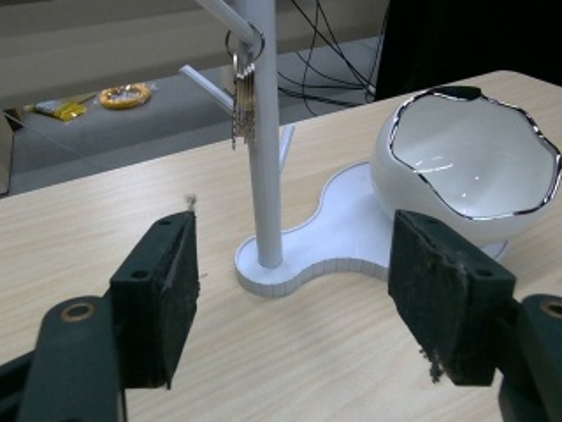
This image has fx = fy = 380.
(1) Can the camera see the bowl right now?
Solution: yes
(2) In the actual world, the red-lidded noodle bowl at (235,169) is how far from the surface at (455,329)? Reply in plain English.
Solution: I can't find the red-lidded noodle bowl in this picture.
